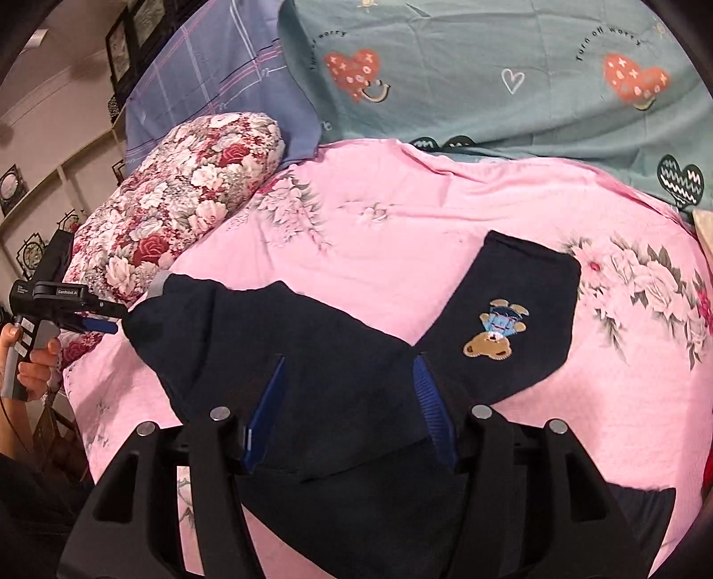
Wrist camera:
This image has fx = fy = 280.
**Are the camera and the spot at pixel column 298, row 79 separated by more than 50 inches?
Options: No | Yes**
No

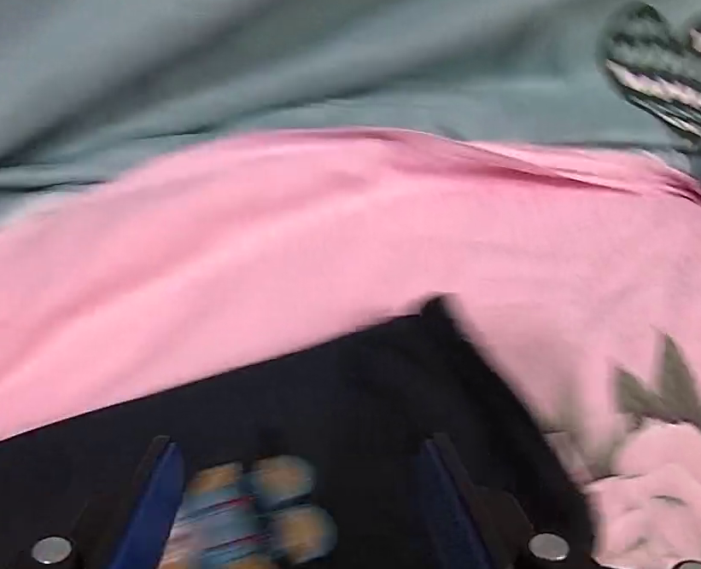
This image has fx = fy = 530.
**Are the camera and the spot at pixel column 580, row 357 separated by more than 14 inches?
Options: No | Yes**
No

